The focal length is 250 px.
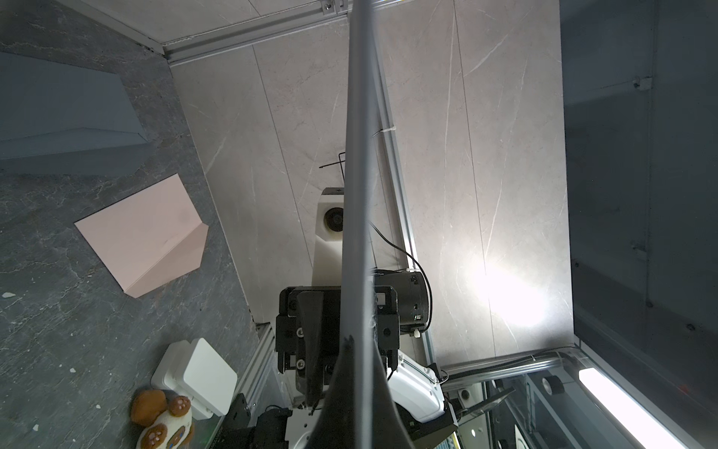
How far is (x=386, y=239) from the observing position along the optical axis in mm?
733

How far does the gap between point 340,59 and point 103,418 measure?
2.437ft

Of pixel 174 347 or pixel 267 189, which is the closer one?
pixel 174 347

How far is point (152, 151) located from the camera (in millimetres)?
476

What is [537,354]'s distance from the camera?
795 mm

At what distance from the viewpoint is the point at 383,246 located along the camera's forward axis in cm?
73.5

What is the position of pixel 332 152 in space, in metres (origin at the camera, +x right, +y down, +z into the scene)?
(-0.069, -0.160, 0.688)

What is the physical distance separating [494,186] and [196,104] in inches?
32.74

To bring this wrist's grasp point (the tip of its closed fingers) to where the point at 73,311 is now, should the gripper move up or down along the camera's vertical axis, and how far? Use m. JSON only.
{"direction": "down", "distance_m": 0.062}

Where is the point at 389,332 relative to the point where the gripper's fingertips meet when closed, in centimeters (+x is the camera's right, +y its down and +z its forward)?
(2.5, 3.9, 10.8)

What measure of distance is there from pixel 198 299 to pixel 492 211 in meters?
0.75

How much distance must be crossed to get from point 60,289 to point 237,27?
585mm

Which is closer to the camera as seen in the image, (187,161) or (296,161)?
(187,161)

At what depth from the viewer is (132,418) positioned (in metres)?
0.34

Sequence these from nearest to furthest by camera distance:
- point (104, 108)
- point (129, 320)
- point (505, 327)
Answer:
point (129, 320) → point (104, 108) → point (505, 327)

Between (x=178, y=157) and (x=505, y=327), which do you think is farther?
(x=505, y=327)

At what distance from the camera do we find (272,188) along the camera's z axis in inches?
28.10

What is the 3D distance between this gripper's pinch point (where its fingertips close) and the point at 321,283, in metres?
0.11

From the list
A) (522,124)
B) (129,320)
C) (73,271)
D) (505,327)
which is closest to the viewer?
(73,271)

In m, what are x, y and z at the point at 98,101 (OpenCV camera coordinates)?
(-0.406, -0.165, 0.392)

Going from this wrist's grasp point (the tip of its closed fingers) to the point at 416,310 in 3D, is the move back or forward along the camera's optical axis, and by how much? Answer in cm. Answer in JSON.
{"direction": "forward", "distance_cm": 17.7}

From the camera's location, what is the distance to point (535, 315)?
771mm

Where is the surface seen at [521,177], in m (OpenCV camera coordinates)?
(0.448, -0.096, 0.687)

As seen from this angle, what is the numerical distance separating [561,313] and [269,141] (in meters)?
0.99

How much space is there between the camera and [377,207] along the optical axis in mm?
715

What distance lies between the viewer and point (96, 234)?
0.35 meters

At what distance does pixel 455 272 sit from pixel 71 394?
0.77 metres
